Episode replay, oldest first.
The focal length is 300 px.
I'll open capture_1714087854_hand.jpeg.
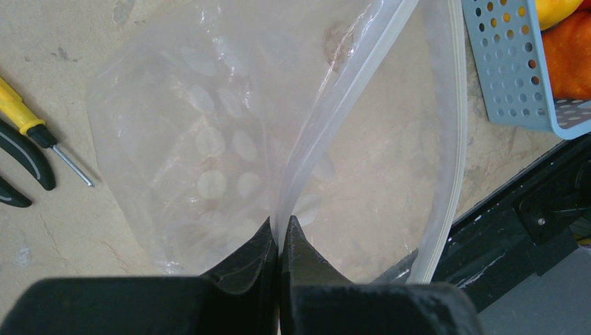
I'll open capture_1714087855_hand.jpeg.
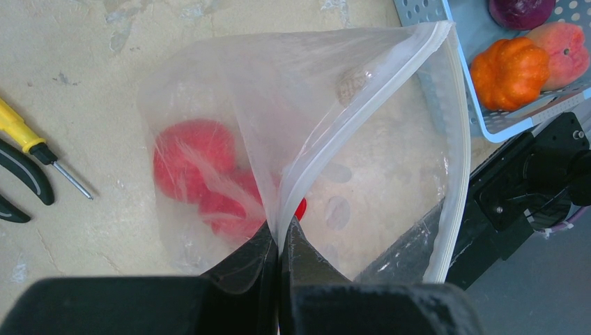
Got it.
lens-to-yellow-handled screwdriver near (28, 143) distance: 27.0 cm
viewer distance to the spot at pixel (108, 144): 30.0 cm
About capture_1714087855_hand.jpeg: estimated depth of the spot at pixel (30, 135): 27.2 cm
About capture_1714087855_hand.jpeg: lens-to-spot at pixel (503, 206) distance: 41.4 cm
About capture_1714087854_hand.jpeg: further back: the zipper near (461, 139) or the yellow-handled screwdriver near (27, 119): The zipper
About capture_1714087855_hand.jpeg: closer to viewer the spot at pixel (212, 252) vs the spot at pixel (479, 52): The spot at pixel (212, 252)
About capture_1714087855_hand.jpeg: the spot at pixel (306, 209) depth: 35.7 cm
